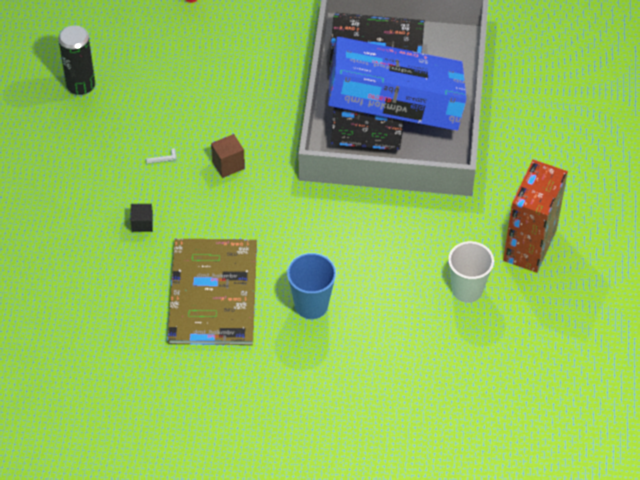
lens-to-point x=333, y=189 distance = 10.3 ft
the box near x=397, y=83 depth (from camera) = 10.1 ft
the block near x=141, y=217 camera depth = 10.0 ft
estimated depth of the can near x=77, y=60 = 10.4 ft
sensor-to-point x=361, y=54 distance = 10.3 ft
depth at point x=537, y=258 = 9.9 ft
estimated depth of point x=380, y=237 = 10.1 ft
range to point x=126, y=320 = 9.8 ft
